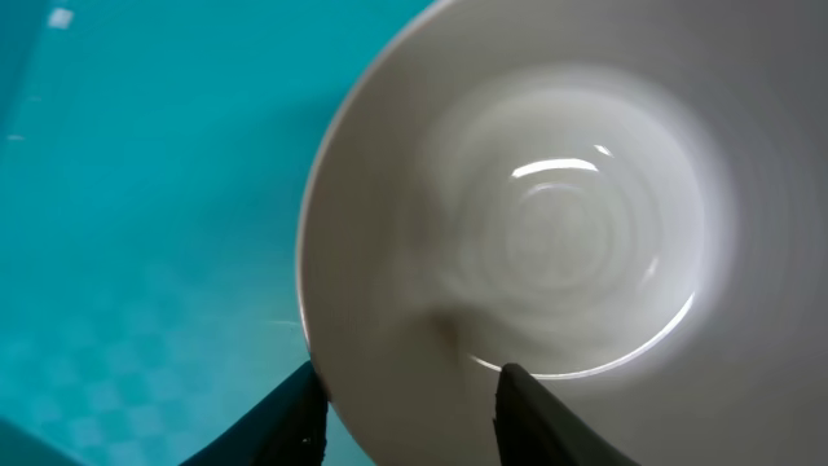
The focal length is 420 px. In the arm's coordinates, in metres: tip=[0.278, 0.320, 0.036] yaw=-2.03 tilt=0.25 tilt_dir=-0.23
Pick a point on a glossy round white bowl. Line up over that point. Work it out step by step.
Glossy round white bowl: at (556, 233)
Where the gripper would land: (411, 365)
Error right in the picture ~ 0.039 m
Error up in the picture ~ 0.031 m
Picture right, in the arm's axes = (cos(yaw), sin(yaw)) = (cos(-2.03), sin(-2.03)) = (-0.443, -0.896)
Picture up, in the arm's axes = (-sin(yaw), cos(yaw)) = (0.896, -0.443)
Move = error right * picture right + error up * picture up = 0.039 * (-0.443, -0.896) + 0.031 * (0.896, -0.443) = (0.010, -0.049) m
New position = tip + move = (0.278, 0.320) + (0.010, -0.049) = (0.288, 0.271) m
Distance to move = sqrt(0.010**2 + (-0.049)**2) = 0.050 m
Already lined up (within 0.02 m)? 0.050 >= 0.02, so no
